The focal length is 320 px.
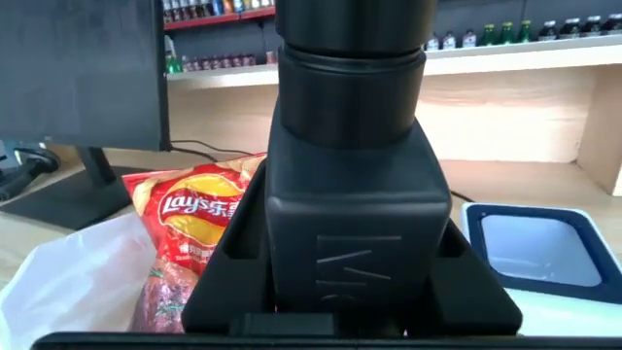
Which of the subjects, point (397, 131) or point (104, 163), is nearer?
point (397, 131)

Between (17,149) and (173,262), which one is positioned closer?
(173,262)

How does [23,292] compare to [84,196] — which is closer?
[23,292]

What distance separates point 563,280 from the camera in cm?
21.9

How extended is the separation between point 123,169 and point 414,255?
70.1 centimetres

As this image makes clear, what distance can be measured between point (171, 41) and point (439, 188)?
2.574m

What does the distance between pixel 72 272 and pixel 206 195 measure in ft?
0.387

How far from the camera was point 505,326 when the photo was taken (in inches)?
2.63

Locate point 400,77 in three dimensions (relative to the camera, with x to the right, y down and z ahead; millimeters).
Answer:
(18, -20, 63)

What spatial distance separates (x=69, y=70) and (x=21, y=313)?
0.386 m

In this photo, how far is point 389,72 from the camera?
61 mm

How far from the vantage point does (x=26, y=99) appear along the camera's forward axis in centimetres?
51.4

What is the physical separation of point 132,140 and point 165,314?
0.942 feet

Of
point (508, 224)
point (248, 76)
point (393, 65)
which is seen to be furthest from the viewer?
point (248, 76)

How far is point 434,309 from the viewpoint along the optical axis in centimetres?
7.1

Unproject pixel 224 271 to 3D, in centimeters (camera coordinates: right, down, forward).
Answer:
(-2.1, 2.3, 7.8)

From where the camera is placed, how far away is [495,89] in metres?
0.483

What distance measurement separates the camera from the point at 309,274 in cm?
7.0

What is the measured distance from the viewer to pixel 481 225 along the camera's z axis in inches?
10.67

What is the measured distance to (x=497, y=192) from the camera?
1.459ft

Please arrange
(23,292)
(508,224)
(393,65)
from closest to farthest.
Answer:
(393,65)
(23,292)
(508,224)

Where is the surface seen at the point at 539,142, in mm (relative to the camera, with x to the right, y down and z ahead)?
(356, -53, 495)

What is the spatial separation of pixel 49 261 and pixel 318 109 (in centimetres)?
27.6
